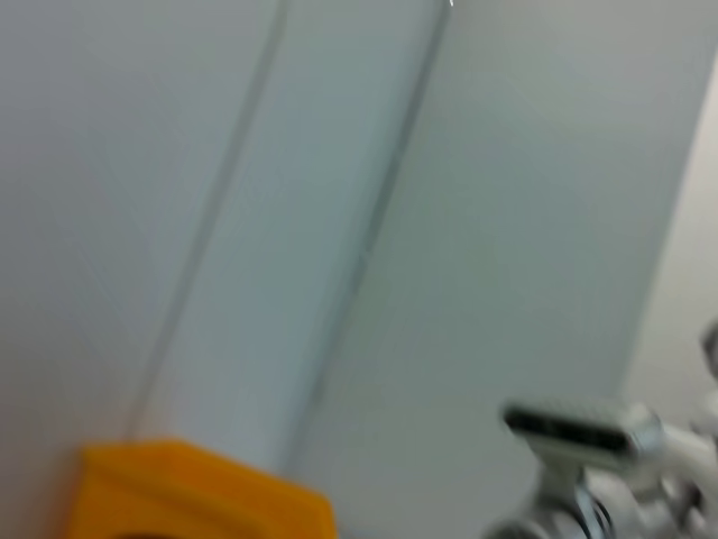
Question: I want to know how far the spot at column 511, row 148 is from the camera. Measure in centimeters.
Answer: 98.6cm.

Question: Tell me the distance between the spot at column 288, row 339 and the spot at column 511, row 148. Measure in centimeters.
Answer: 42.2cm.

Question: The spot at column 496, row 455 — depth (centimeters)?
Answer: 90.8cm.

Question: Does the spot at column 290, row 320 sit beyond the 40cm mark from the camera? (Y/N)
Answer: Y.

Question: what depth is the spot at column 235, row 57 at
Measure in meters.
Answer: 0.639m.

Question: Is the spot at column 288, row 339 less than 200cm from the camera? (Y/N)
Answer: Y.

